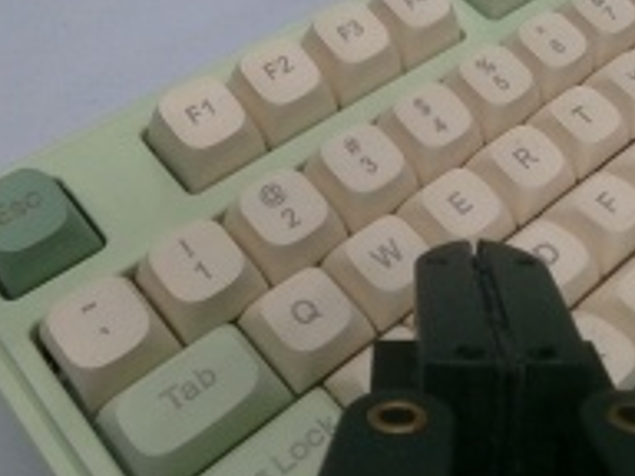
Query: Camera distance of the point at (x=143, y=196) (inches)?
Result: 5.7 in from the camera.
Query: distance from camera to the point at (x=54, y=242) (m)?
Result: About 0.133 m.
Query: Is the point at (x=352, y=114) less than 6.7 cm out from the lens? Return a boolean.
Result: False
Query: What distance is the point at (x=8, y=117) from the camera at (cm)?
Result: Depth: 20.0 cm.
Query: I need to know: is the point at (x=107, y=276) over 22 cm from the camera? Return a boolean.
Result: False
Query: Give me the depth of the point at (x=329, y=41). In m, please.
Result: It's about 0.155 m away.
